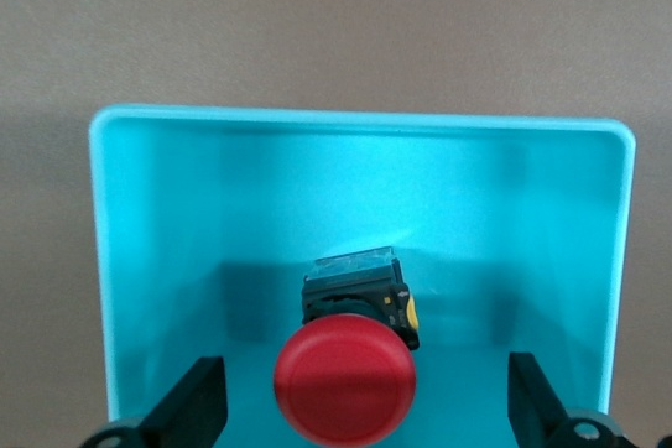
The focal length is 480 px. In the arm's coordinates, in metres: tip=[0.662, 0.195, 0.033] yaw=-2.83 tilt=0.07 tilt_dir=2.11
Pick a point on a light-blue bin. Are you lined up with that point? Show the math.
Light-blue bin: pixel (499, 211)
Where the gripper would land: (369, 366)
Error right in the image: about 0.053 m
Error up in the image: about 0.044 m
Image right, in the arm's axes = (cos(yaw), sin(yaw)) = (cos(-2.83), sin(-2.83)) = (-0.952, -0.307)
Image up, in the arm's axes = (-sin(yaw), cos(yaw)) = (0.307, -0.952)
Move = error right * image right + error up * image up = 0.053 * (-0.952, -0.307) + 0.044 * (0.307, -0.952) = (-0.037, -0.058) m
New position = tip + move = (0.662, 0.195) + (-0.037, -0.058) = (0.625, 0.137) m
Distance to move = sqrt((-0.037)^2 + (-0.058)^2) = 0.069 m
Lined up (within 0.02 m)? 0.069 >= 0.02, so no
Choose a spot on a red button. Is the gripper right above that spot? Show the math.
Red button: pixel (344, 370)
Where the gripper would land: (369, 366)
Error right in the image: about -0.005 m
Error up in the image: about 0.018 m
Image right, in the arm's axes = (cos(yaw), sin(yaw)) = (cos(-2.83), sin(-2.83)) = (-0.952, -0.307)
Image up, in the arm's axes = (-sin(yaw), cos(yaw)) = (0.307, -0.952)
Move = error right * image right + error up * image up = -0.005 * (-0.952, -0.307) + 0.018 * (0.307, -0.952) = (0.010, -0.016) m
New position = tip + move = (0.662, 0.195) + (0.010, -0.016) = (0.672, 0.179) m
Distance to move = sqrt(0.010^2 + (-0.016)^2) = 0.019 m
Lined up (within 0.02 m)? 0.019 < 0.02, so yes
